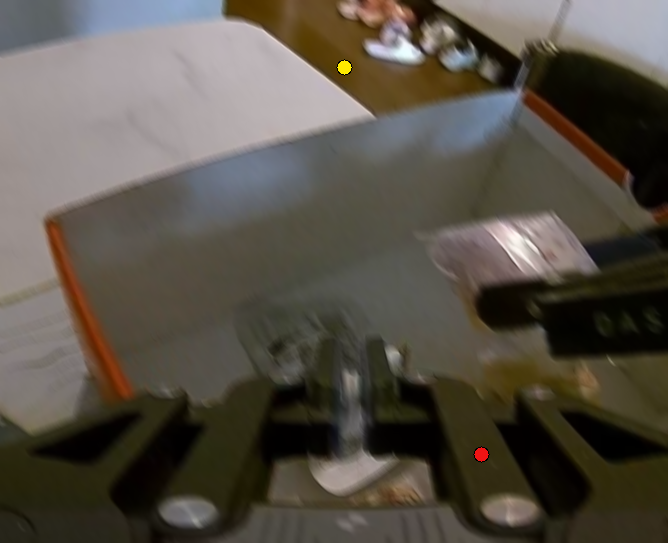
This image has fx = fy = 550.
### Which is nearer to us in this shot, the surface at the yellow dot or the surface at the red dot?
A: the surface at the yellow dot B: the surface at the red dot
B

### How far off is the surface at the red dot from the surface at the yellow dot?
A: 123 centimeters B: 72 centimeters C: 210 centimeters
C

